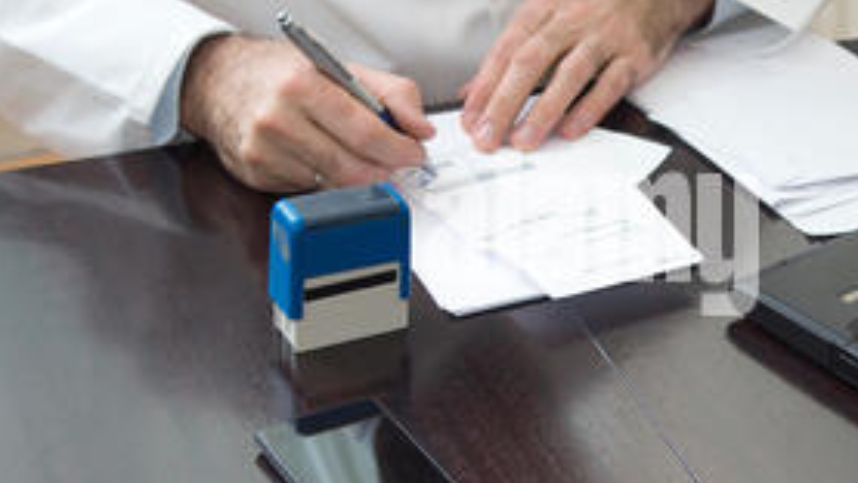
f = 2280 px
Q1. Find the true width of the pen at pixel (336, 72). [metres] Tell me briefly.
A1. I'd put it at 0.01 meters.

Q2. Between the blue rubber stamp at pixel (339, 267) and the stack of white paper at pixel (813, 128), how far is it (metres)? Tell me briefly.
A2. Estimated: 0.38 meters.

Q3. distance camera the blue rubber stamp at pixel (339, 267)
[metres] Tell me briefly.
A3. I'd say 1.18 meters.

